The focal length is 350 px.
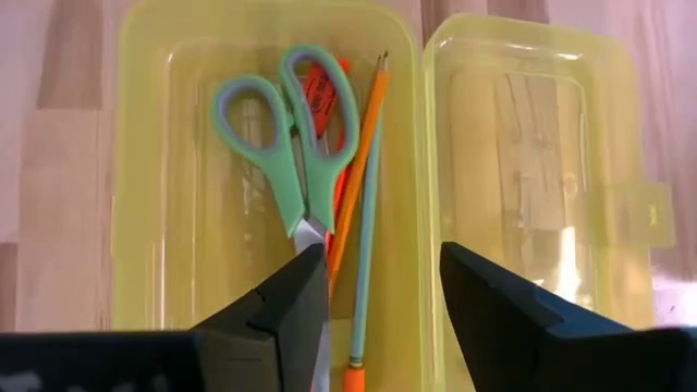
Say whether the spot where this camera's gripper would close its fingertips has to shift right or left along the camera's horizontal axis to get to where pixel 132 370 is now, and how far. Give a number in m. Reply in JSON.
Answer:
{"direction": "left", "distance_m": 0.033}

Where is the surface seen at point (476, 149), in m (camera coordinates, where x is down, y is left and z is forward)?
(-0.030, -0.075, 0.216)

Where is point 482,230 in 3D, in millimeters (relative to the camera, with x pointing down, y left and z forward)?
(20, -78, 213)

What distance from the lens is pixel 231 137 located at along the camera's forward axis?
0.613ft

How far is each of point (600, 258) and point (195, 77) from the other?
0.889 ft

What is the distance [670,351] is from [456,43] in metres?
0.217

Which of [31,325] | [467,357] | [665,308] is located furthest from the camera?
[665,308]

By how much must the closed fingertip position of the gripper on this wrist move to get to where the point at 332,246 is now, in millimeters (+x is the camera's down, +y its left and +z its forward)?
(8, 23, 78)

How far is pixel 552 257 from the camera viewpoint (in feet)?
0.718

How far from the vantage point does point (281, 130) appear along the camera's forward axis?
0.186 m

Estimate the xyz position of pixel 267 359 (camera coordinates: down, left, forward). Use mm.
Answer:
(25, 14, 54)

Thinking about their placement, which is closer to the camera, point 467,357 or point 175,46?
point 467,357

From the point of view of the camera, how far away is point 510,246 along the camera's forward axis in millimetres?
215

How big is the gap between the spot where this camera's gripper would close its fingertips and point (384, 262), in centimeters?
9.6

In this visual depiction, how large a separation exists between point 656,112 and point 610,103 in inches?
1.40

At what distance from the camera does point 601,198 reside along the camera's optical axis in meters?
0.226

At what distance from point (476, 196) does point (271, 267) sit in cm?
12.8

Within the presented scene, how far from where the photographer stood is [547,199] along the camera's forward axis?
0.221 metres

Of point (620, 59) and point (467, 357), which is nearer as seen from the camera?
point (467, 357)

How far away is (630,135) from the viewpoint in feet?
0.763

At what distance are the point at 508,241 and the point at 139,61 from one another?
238 mm

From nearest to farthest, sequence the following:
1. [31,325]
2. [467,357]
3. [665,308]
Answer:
[467,357], [31,325], [665,308]

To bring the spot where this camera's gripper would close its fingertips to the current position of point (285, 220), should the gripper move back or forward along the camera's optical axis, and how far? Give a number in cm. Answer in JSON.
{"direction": "forward", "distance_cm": 7.0}

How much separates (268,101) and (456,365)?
18.6 centimetres

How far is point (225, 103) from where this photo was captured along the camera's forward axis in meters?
0.193

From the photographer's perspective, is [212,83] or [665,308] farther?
[665,308]

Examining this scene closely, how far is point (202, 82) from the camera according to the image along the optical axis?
0.643 feet
